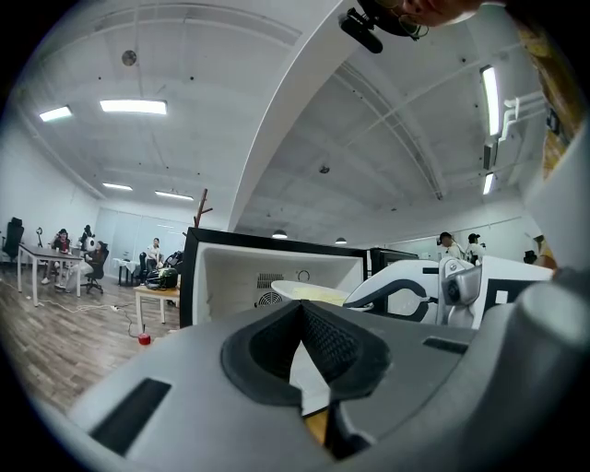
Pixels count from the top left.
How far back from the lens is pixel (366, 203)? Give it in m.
4.519 m.
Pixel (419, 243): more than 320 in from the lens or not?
No.
